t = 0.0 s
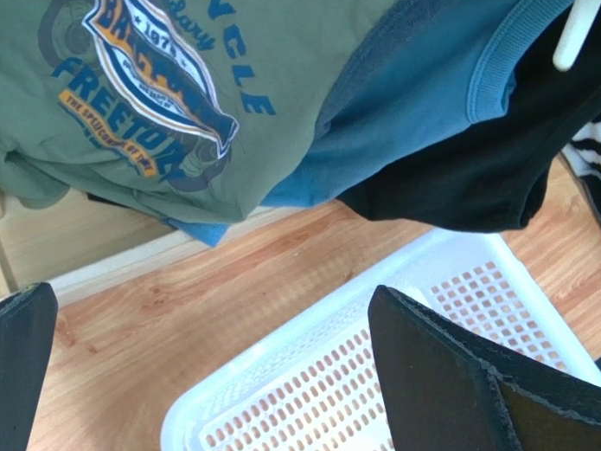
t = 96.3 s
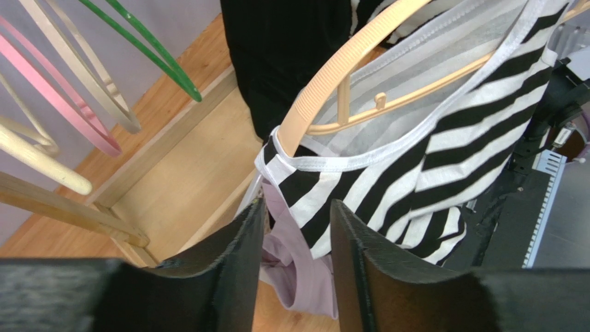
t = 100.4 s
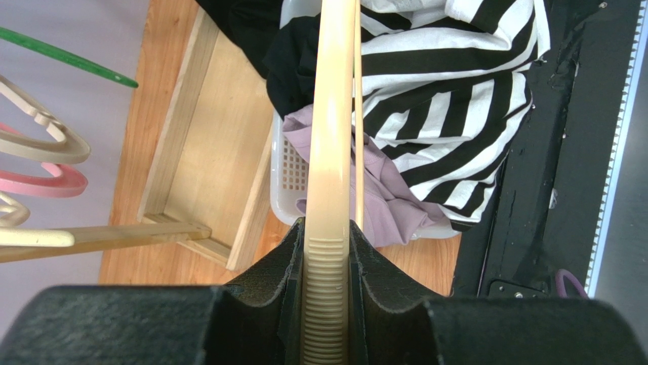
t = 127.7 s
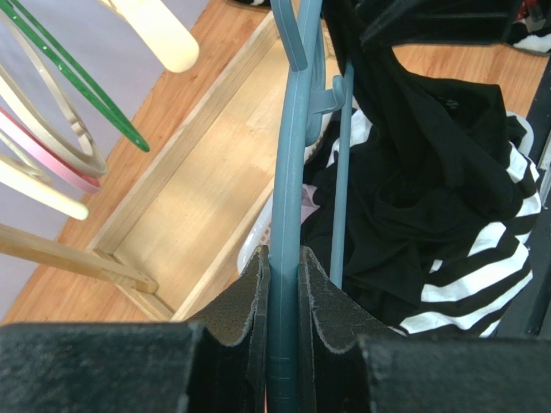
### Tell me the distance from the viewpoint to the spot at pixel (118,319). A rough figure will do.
Approximately 0.64 m.

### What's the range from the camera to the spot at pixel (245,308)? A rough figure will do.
Approximately 0.09 m.

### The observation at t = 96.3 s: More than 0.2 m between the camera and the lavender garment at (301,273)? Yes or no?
Yes.

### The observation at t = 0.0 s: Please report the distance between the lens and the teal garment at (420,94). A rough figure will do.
Approximately 0.37 m.

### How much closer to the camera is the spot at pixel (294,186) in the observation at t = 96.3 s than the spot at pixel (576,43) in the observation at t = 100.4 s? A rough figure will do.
0.19 m.

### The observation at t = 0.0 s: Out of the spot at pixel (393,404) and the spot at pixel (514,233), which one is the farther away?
The spot at pixel (514,233).

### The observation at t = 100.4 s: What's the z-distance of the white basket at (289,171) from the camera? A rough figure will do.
Approximately 0.48 m.

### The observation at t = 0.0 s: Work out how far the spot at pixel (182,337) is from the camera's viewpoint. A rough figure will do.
Approximately 0.51 m.

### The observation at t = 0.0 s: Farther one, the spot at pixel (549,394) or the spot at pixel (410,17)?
The spot at pixel (410,17).

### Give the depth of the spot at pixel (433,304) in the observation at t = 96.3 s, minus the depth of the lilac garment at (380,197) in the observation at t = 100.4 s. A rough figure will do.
-0.33 m.

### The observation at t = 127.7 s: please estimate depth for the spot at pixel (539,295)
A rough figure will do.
Approximately 0.46 m.

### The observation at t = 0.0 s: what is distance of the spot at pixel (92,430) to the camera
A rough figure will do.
Approximately 0.45 m.

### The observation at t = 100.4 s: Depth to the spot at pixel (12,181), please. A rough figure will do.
Approximately 0.17 m.

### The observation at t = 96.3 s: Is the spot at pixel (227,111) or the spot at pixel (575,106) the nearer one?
The spot at pixel (575,106).

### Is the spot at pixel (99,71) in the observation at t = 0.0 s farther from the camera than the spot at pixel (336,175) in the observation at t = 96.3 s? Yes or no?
Yes.

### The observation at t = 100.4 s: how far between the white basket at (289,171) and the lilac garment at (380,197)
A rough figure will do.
Approximately 0.16 m.

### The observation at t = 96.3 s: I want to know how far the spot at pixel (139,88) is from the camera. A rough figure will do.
Approximately 0.72 m.

